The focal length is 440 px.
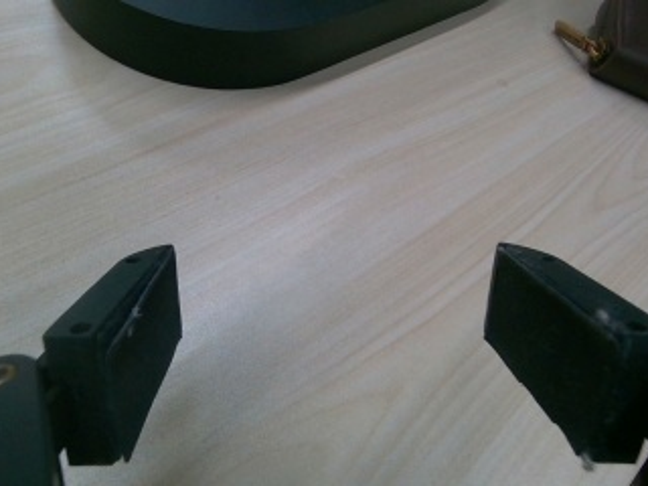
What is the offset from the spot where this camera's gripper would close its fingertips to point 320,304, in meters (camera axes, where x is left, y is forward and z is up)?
(0.002, 0.039, -0.014)

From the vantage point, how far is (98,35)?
0.561 feet

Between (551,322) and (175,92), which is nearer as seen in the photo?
(551,322)

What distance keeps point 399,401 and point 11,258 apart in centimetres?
13.2

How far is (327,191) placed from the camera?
17.7 centimetres

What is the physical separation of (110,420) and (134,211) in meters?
0.099

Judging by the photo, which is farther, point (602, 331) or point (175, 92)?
point (175, 92)

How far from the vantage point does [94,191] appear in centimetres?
14.9

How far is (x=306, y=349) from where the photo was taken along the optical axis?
14.4cm

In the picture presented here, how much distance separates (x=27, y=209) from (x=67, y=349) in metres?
0.103

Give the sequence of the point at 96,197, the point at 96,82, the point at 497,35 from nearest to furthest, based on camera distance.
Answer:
the point at 96,197 < the point at 96,82 < the point at 497,35

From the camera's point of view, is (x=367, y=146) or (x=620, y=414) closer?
(x=620, y=414)

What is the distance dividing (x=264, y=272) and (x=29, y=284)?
0.243ft

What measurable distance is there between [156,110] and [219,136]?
0.027 meters

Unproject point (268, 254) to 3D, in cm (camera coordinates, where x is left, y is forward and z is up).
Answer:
(2.0, 15.7, -0.4)

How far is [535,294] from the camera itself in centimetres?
8.5

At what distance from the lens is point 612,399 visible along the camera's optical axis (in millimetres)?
69

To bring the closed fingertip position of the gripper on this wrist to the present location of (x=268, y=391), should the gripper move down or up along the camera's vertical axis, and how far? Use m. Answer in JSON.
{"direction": "down", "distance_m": 0.038}

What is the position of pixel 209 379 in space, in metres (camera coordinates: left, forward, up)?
(0.035, 0.131, -0.042)

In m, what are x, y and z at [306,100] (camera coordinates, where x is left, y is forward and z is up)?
(0.008, 0.197, 0.064)

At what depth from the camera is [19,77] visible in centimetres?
16.1

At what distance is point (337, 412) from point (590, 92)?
23.8 centimetres

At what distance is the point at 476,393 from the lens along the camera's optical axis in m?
0.153

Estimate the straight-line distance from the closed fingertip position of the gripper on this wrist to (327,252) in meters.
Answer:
0.050

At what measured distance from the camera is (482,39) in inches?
10.17

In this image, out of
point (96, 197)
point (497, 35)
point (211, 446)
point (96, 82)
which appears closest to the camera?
point (211, 446)

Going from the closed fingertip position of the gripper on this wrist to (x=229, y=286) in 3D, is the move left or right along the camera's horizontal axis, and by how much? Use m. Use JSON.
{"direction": "left", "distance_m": 0.033}
